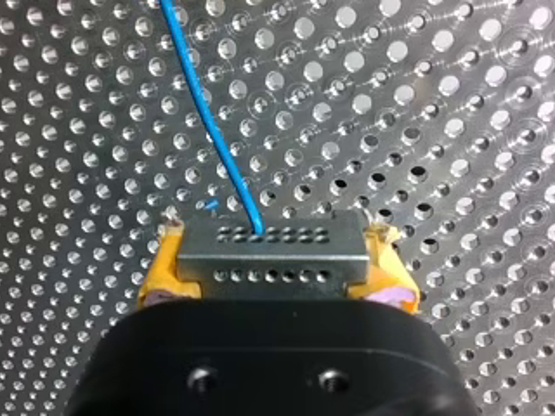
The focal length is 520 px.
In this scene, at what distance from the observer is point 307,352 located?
0.078 metres

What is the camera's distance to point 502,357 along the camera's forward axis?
288 millimetres

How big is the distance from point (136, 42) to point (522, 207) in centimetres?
21.2

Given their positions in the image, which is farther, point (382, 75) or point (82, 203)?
point (82, 203)

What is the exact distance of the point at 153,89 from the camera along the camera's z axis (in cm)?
28.3

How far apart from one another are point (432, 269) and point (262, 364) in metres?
0.219

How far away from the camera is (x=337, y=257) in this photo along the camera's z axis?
11.3 cm

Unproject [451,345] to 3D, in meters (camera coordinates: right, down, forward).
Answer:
(0.098, 0.077, 0.292)

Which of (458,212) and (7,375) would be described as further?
(7,375)

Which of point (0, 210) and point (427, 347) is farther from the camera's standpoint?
point (0, 210)

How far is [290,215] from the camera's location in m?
0.287

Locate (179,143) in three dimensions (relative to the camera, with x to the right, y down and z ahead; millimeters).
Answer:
(-55, -36, 291)

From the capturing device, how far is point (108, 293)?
341mm

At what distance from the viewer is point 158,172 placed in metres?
0.299

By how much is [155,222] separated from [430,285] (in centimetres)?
16.2

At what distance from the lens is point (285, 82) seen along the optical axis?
0.857ft

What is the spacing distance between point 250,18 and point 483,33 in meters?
0.106

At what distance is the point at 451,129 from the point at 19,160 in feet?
0.833

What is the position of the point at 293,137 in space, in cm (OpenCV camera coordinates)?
(0.8, -3.6, 27.0)

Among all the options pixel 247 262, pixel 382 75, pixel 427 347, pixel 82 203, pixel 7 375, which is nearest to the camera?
pixel 427 347

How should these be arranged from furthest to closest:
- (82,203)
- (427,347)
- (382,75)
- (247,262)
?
(82,203) > (382,75) > (247,262) > (427,347)

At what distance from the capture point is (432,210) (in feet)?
0.873

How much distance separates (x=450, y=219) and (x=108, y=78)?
0.643 feet
